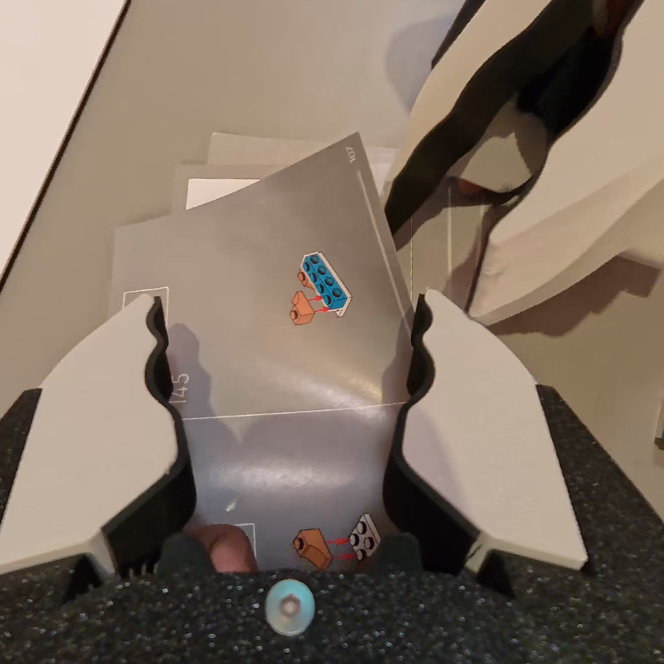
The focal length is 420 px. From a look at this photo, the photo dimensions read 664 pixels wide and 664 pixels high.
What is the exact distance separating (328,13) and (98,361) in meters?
0.190

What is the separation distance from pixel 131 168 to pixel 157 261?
50 mm

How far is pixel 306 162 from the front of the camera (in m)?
0.172

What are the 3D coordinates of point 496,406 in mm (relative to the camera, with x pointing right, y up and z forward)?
(32, -14, 87)

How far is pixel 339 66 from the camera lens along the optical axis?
0.617ft

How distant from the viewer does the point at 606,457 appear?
0.258ft

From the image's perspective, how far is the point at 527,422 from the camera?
0.276 ft

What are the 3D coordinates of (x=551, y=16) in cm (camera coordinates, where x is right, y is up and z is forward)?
(5.8, 8.5, 11.5)

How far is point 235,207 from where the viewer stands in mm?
174

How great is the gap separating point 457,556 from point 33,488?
0.068 metres

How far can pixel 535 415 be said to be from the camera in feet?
0.281

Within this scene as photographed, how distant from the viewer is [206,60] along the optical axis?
190 millimetres

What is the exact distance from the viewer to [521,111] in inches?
5.74

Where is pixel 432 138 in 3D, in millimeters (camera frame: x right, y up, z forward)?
(31, 61, 133)

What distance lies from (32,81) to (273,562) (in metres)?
0.239

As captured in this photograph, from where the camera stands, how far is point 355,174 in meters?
0.152
